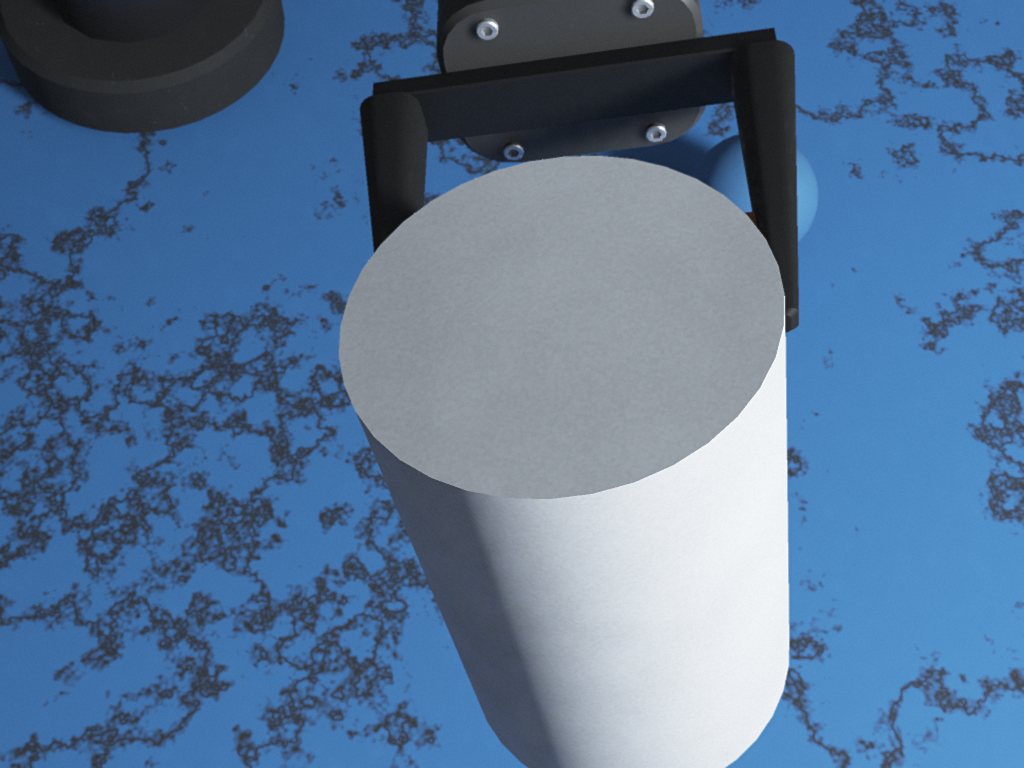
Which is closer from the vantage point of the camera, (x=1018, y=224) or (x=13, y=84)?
(x=1018, y=224)

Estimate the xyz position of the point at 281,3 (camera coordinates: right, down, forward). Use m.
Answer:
(-0.115, -0.190, 0.680)

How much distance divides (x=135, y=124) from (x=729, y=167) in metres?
0.281

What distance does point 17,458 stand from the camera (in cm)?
56.3

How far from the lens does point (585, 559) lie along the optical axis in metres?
0.190

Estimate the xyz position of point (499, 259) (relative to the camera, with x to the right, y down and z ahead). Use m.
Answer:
(-0.002, -0.019, 0.206)

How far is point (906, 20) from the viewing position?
699 mm

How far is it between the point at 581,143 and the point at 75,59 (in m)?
0.389

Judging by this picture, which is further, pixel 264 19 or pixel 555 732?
pixel 264 19

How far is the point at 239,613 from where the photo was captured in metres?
0.528

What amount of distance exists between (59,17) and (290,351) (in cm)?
20.7

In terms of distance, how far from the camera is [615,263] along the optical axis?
20.2 centimetres

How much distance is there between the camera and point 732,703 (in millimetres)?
242

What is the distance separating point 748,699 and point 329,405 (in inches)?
13.99

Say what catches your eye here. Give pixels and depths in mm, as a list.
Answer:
- mug (589, 453): 182 mm

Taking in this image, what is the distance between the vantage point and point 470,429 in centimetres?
18.7

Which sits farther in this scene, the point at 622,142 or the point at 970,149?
the point at 970,149

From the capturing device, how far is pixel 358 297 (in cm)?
20.6
